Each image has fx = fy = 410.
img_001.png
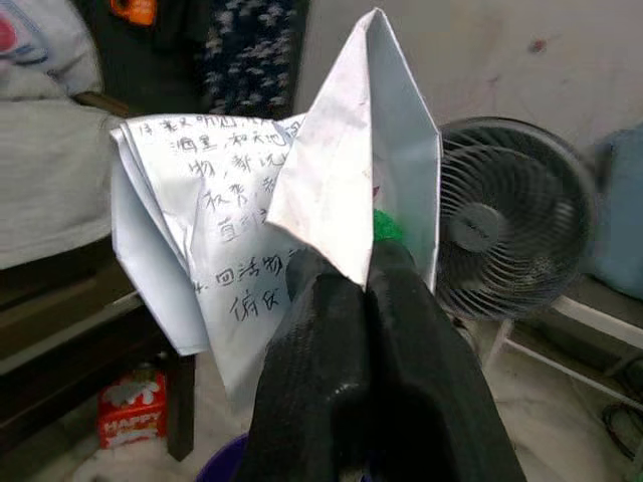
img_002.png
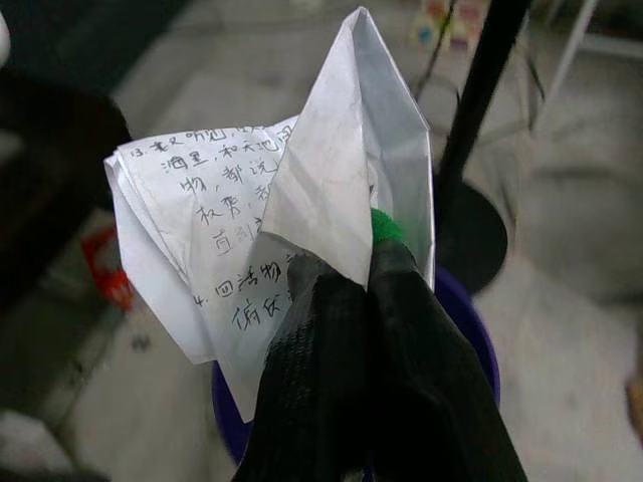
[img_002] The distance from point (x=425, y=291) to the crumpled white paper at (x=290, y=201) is 4 centimetres.
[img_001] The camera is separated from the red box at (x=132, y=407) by 81 centimetres.
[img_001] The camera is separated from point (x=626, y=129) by 105 centimetres.
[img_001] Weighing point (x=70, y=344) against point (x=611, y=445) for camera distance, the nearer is point (x=70, y=344).
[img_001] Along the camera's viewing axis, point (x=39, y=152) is 36 centimetres out.
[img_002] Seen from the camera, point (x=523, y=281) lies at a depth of 74 centimetres.
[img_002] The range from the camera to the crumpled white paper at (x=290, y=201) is 9 centimetres.
